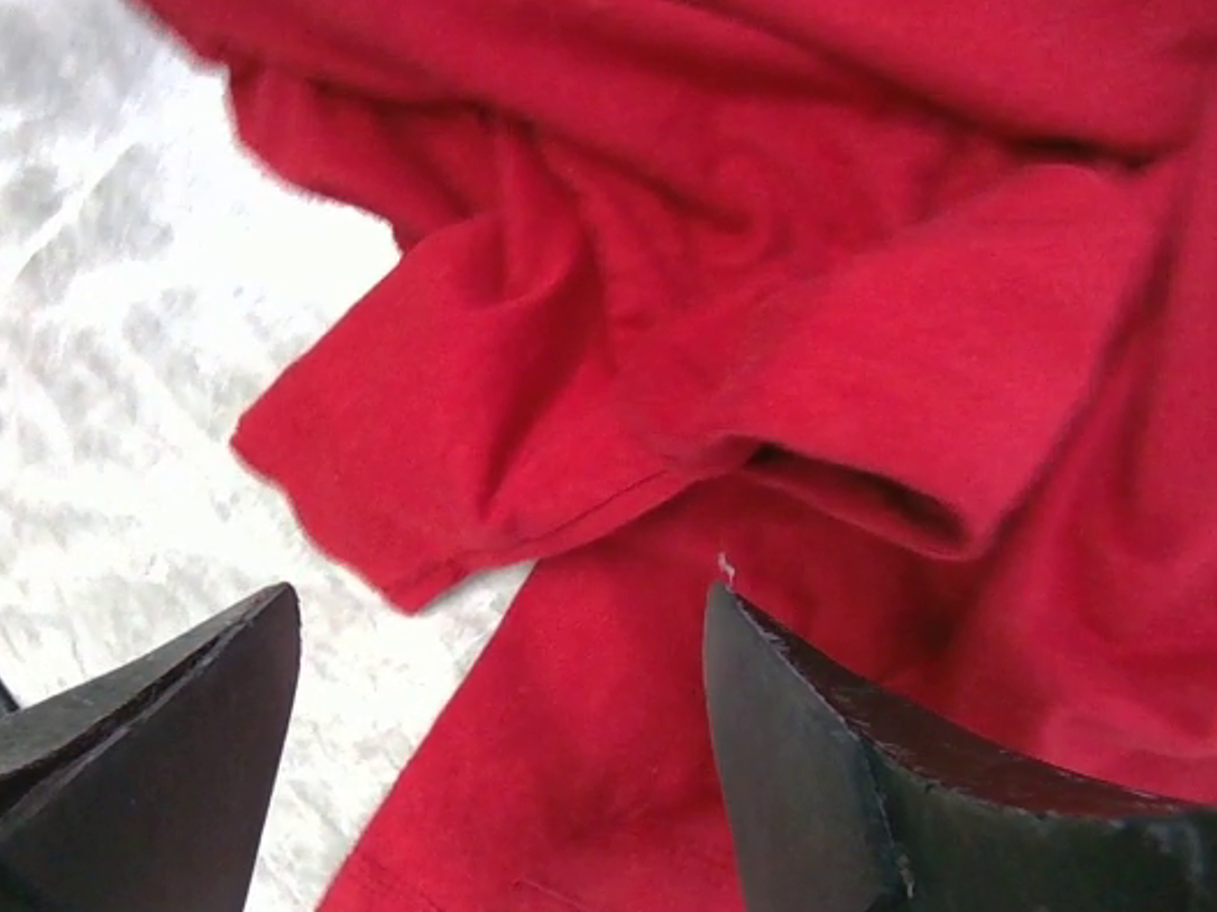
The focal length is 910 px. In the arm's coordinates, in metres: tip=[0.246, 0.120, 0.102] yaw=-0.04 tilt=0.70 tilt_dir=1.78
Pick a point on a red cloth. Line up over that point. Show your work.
Red cloth: at (820, 280)
Going straight down, the gripper lands at: (553, 535)
Error right in the picture ≈ 0.051 m
Error up in the picture ≈ 0.053 m
Picture right, in the arm's axes = (cos(yaw), sin(yaw)) = (cos(-0.04), sin(-0.04)) = (0.999, -0.040)
Picture up, in the arm's axes = (-sin(yaw), cos(yaw)) = (0.040, 0.999)
Move = error right · picture right + error up · picture up = 0.051 · (0.999, -0.040) + 0.053 · (0.040, 0.999) = (0.053, 0.051) m
New position = tip + move = (0.246, 0.120) + (0.053, 0.051) = (0.299, 0.171) m
Length of the move = √(0.053² + 0.051²) = 0.074 m
Lined up before the move (within 0.02 m)? 0.074 ≥ 0.02, so no
